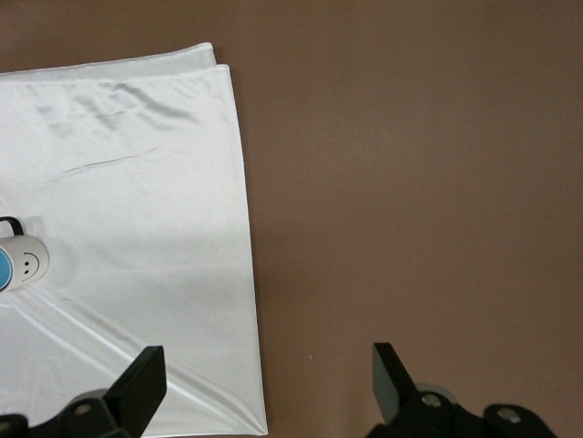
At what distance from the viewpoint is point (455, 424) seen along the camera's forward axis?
0.10 meters

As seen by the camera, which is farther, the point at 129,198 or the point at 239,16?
the point at 129,198

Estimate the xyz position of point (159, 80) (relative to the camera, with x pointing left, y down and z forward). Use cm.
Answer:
(23.0, -24.0, 60.3)

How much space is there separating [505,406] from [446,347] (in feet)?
1.99

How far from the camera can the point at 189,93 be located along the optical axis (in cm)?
60.3

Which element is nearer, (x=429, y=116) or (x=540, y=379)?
(x=429, y=116)

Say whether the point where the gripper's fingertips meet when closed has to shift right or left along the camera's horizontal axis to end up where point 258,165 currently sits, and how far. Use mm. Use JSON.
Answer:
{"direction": "left", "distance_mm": 51}

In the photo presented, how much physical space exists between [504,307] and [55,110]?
87.1 cm

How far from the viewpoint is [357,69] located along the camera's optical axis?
0.59 meters

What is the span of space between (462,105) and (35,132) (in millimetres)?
745

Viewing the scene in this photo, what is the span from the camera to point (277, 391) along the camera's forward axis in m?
0.66

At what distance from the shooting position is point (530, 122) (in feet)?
1.93

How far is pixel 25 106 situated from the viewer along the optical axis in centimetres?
61.7

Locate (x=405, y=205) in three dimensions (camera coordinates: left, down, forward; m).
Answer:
(-0.195, -0.026, 0.613)

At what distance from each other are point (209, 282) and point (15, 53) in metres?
0.52

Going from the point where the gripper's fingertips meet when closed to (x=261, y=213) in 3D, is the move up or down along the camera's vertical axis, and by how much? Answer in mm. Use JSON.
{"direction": "up", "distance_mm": 71}

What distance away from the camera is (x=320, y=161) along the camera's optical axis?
0.61 metres

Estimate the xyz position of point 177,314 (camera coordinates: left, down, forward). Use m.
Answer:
(0.215, 0.173, 0.649)

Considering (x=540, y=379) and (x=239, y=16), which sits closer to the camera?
(x=239, y=16)

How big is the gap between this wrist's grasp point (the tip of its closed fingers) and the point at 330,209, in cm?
46.8

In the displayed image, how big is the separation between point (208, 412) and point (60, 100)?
629mm

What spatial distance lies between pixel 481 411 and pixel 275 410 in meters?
0.38

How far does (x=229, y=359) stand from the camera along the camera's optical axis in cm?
65.5

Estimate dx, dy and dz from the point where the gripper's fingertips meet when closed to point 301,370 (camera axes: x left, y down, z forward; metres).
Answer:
(-0.025, 0.220, 0.491)

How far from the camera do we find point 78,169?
626 millimetres
